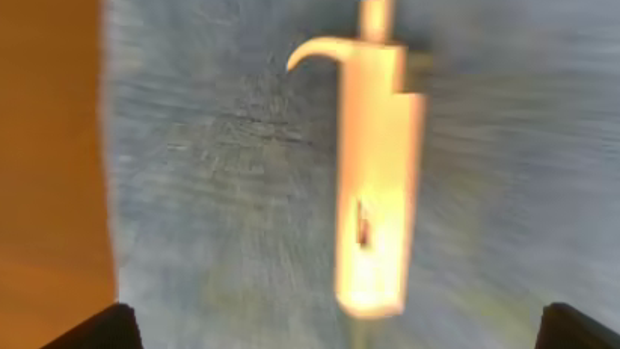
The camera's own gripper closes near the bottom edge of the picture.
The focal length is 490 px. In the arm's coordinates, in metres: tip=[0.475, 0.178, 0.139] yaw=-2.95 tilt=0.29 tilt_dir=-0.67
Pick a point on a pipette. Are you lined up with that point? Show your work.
Pipette: pixel (374, 185)
Going straight down, the gripper lands at: (401, 167)
Gap right in the picture: about -0.011 m
Gap up in the picture: about -0.007 m
Picture right, in the arm's axes = (cos(yaw), sin(yaw)) = (cos(-2.95), sin(-2.95)) = (-0.982, -0.190)
Picture up, in the arm's axes = (-sin(yaw), cos(yaw)) = (0.190, -0.982)
Move = gap right * picture right + gap up * picture up = -0.011 * (-0.982, -0.190) + (-0.007) * (0.190, -0.982) = (0.009, 0.009) m
New position = tip + move = (0.475, 0.178) + (0.009, 0.009) = (0.484, 0.187) m
Length of the move = sqrt(0.009^2 + 0.009^2) = 0.013 m
Lined up (within 0.02 m)? 0.013 < 0.02, so yes
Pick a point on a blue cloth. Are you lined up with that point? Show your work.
Blue cloth: pixel (578, 108)
Going straight down, the gripper lands at: (401, 167)
Gap right in the picture: about 0.071 m
Gap up in the picture: about 0.027 m
Picture right, in the arm's axes = (cos(yaw), sin(yaw)) = (cos(-2.95), sin(-2.95)) = (-0.982, -0.190)
Picture up, in the arm's axes = (-sin(yaw), cos(yaw)) = (0.190, -0.982)
Move = gap right * picture right + gap up * picture up = 0.071 * (-0.982, -0.190) + 0.027 * (0.190, -0.982) = (-0.065, -0.040) m
New position = tip + move = (0.475, 0.178) + (-0.065, -0.040) = (0.410, 0.138) m
Length of the move = sqrt((-0.065)^2 + (-0.040)^2) = 0.076 m
Lined up (within 0.02 m)? 0.076 >= 0.02, so no
